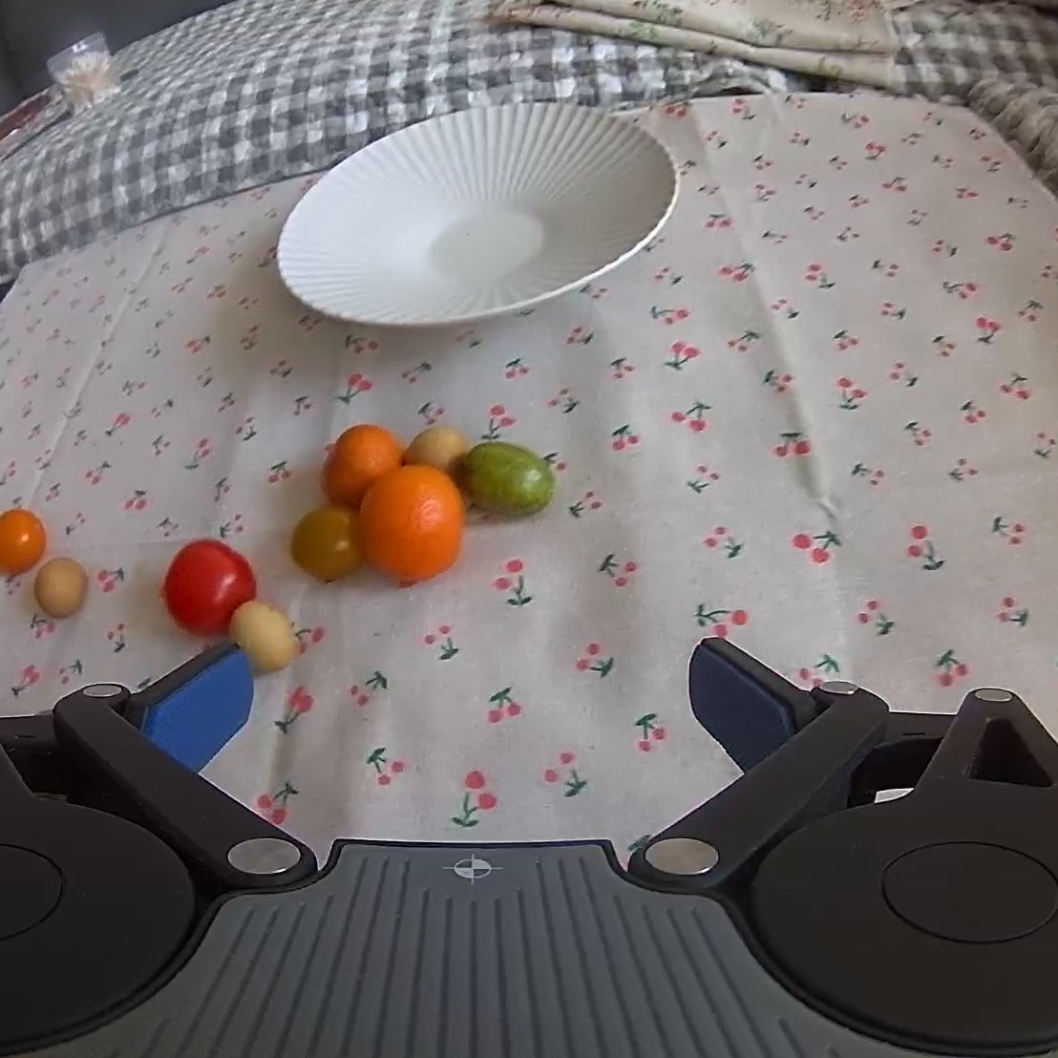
[request] If I put my fingers on the left side of the green fruit at (508, 477), from the camera's view, are they between the green fruit at (508, 477) and the red tomato at (211, 581)?
[reply] yes
[request] Trimming a strip off just one side edge, which side, left or right, would you crop to cut out the yellow-green tomato at (322, 547) but keep the green fruit at (508, 477)?
[reply] left
[request] If this photo were printed as a transparency, would the red tomato at (211, 581) appear on the left or right when viewed face-down?
[reply] right
[request] For a person standing where the camera is and facing the same way, which hand, left or right, is farther from the yellow-green tomato at (322, 547)?
[reply] right
